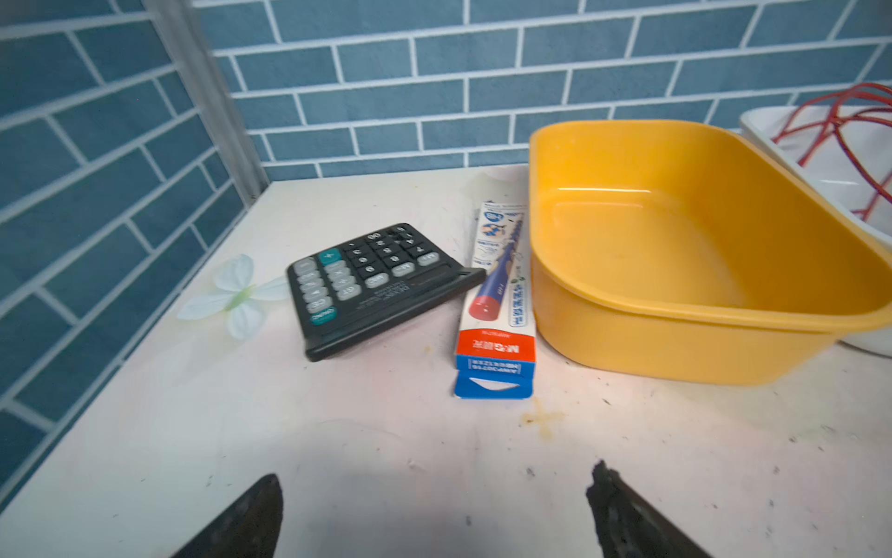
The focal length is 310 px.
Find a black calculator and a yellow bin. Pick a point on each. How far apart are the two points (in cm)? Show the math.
Black calculator: at (364, 285), depth ≈ 23.1 cm
Yellow bin: at (704, 274), depth ≈ 23.7 cm
Difference in the image plane ≈ 25.8 cm
Depth difference = 23.7 - 23.1 = 0.6 cm
Distance = √(difference in the image plane² + depth difference²) = √(25.8² + 0.6²) = 25.8 cm
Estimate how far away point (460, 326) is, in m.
0.224
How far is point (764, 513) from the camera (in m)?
0.139
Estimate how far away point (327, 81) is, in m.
0.392
